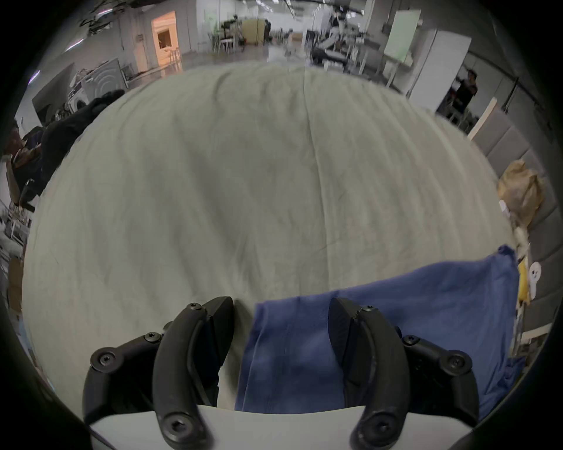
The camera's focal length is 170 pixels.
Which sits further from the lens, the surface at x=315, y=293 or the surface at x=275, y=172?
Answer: The surface at x=275, y=172 is further away.
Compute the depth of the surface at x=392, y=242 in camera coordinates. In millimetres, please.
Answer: Looks like 130mm.
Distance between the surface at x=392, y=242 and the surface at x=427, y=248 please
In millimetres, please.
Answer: Around 53mm.
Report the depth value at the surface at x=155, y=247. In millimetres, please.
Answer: Close to 112mm.
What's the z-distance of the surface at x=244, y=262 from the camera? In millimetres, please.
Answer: Roughly 114mm.
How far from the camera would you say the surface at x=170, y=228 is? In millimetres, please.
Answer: Somewhere near 121mm.
